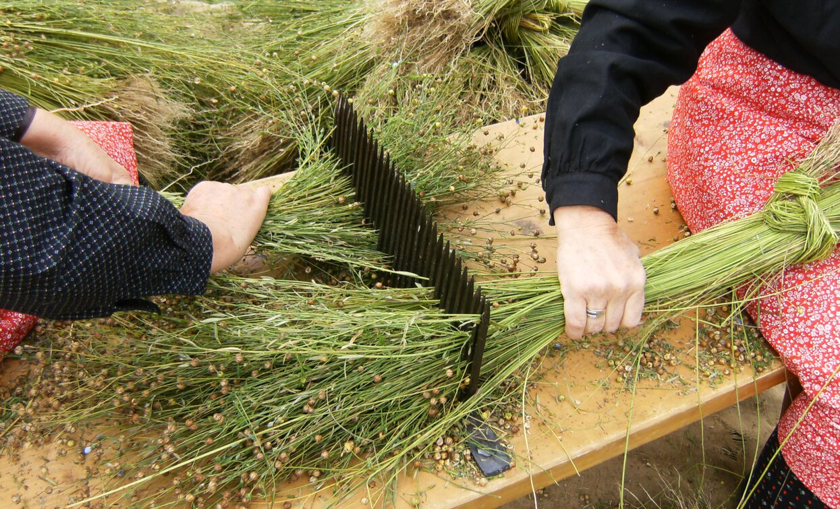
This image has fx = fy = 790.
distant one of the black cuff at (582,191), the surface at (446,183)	surface at (446,183)
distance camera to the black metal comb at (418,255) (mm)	827
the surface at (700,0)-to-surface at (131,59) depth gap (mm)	419
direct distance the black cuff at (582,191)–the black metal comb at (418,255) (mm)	183
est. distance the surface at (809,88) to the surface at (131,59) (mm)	888
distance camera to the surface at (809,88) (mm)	825
